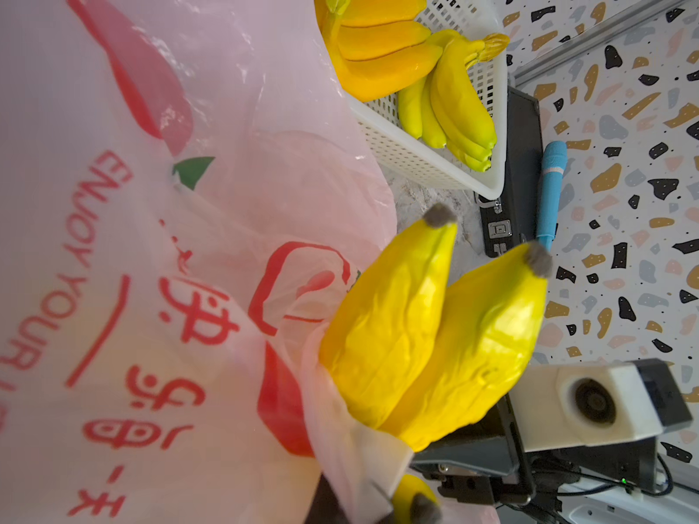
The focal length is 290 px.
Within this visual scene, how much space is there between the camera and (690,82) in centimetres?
54.0

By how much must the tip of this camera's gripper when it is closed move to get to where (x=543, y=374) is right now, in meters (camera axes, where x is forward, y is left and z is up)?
(0.073, -0.111, -0.008)

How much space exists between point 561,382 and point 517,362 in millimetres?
99

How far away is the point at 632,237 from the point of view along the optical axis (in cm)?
60.5

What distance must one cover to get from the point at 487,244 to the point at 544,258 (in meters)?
0.535

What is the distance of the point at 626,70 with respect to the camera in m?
0.606

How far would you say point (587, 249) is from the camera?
663mm

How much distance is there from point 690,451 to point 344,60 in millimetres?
900

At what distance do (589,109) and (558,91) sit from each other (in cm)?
8.4

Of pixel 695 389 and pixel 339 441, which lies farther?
pixel 695 389

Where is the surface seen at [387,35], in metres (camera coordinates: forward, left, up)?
(0.351, -0.045, 0.247)

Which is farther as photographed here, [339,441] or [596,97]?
[596,97]

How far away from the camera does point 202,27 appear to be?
0.445 ft

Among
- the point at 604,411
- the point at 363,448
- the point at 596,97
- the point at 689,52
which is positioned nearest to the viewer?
the point at 363,448

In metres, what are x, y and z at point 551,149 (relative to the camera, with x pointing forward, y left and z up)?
(0.615, -0.425, 0.220)

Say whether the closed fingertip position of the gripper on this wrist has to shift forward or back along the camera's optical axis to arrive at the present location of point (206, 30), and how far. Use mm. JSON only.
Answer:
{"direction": "forward", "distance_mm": 44}

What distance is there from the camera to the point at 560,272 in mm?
705

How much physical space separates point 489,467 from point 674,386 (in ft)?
0.316

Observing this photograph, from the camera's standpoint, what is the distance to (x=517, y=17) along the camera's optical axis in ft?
1.913

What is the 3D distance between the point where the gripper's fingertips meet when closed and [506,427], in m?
0.133

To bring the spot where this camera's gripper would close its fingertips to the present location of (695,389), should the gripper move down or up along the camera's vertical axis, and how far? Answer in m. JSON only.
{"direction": "down", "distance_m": 0.175}

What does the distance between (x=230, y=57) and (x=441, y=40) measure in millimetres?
343

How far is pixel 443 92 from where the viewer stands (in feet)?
1.234

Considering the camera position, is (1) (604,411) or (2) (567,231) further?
(2) (567,231)

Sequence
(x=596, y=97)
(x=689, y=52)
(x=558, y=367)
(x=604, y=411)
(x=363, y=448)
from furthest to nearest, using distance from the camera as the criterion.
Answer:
(x=596, y=97), (x=689, y=52), (x=558, y=367), (x=604, y=411), (x=363, y=448)

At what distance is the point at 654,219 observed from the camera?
58.0 centimetres

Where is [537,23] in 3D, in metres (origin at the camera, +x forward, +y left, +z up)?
(0.597, -0.377, 0.446)
